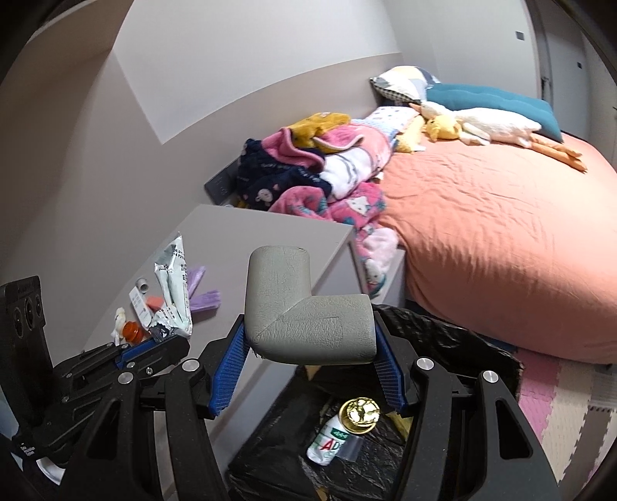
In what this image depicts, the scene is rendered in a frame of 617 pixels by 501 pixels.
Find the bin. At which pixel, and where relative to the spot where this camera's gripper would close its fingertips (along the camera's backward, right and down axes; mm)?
[444,339], offset (-164, 198, 82)

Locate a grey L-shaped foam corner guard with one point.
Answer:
(305, 308)

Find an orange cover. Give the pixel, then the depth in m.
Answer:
[494, 231], 0.578 m

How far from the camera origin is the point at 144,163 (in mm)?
464

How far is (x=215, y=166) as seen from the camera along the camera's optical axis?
0.644m

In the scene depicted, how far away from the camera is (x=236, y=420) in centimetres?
24.1

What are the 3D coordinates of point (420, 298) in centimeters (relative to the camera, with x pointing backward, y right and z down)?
(-78.8, 40.6, 14.2)

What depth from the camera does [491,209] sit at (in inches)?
24.92

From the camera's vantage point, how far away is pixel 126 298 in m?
0.453

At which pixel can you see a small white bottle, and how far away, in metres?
(332, 443), 0.359 metres

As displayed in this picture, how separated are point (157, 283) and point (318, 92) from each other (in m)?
1.019

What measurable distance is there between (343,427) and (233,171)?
0.754 m

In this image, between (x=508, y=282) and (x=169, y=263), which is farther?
(x=508, y=282)

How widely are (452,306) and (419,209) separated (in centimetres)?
35.3

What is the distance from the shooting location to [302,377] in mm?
340

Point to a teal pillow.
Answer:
[494,100]

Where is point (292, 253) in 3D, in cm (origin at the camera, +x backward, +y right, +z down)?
(-12.3, -0.8, -0.3)

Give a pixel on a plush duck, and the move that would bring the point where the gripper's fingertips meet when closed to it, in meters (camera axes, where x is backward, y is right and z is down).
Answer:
(482,123), offset (-0.739, 0.951, -0.780)

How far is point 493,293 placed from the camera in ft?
1.851

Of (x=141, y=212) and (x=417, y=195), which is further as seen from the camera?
(x=417, y=195)

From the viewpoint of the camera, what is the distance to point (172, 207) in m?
0.573

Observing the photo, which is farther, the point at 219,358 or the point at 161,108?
the point at 161,108

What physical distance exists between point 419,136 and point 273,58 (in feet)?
2.789
